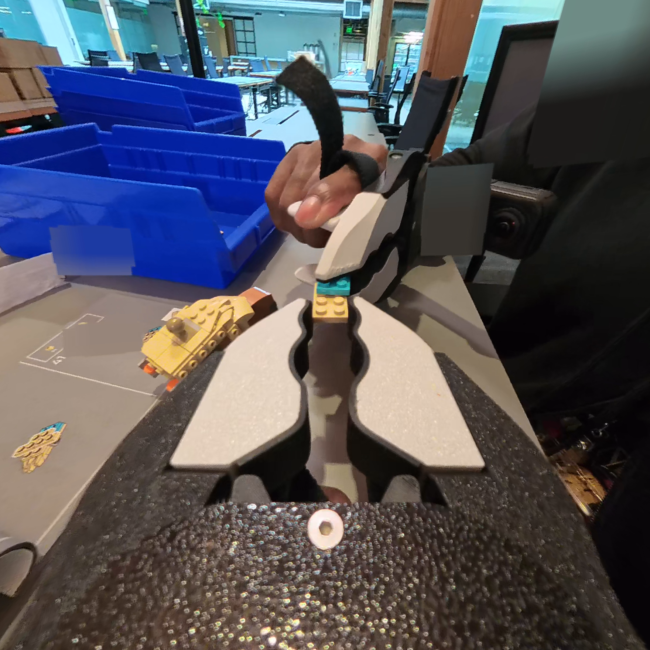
Need depth of the tan lego model at (194, 336) from the camera.

Close to 18.6 centimeters.

Can you measure the small tan brick at (330, 309) to the open instruction booklet at (52, 386)?

My estimate is 21.3 centimeters.

how far the tan lego model at (194, 336) from the teal brick at (333, 287)

approx 10.0 centimeters

From this vantage point, how far off is the open instruction booklet at (52, 386)?

Depth: 20.9 centimeters.

Are the camera and the spot at pixel (142, 457) separated by more than 10 centimeters?

no

Could you check if the small tan brick at (330, 309) is closer to the camera than 7.5 centimeters?

no

Is the teal brick at (333, 287) nearer the camera than the spot at pixel (517, 166) is?

yes

